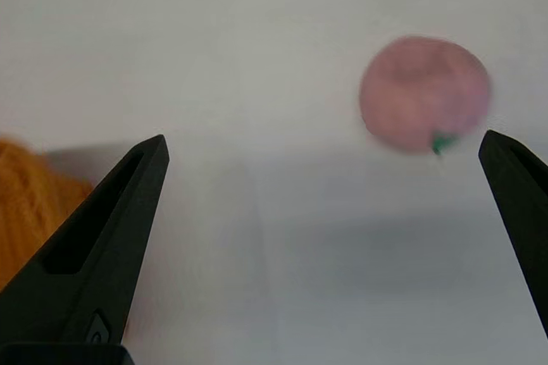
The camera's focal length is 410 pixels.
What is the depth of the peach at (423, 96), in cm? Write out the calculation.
Physical size: about 6.4 cm
Endpoints: (405, 152), (443, 40)
Size in pixels = sqrt((443 - 405)^2 + (152 - 40)^2) = 118 px
Depth = focal length * physical size / size in pixels = 410 * 6.4 / 118 = 22.2 cm
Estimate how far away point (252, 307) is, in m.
0.283
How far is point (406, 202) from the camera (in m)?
0.259
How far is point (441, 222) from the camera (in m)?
0.256
